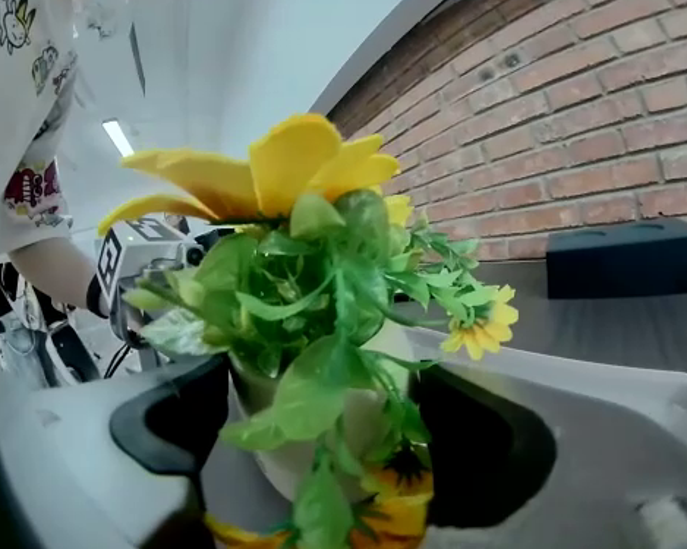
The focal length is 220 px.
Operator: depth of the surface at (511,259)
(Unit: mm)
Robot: 464 millimetres
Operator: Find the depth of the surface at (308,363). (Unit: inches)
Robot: 2.6 inches
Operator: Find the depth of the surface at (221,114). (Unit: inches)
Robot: 85.6 inches
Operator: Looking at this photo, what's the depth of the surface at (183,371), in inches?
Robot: 2.3 inches
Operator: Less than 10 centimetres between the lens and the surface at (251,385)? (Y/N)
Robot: Y
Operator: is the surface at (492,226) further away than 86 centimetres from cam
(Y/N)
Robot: N
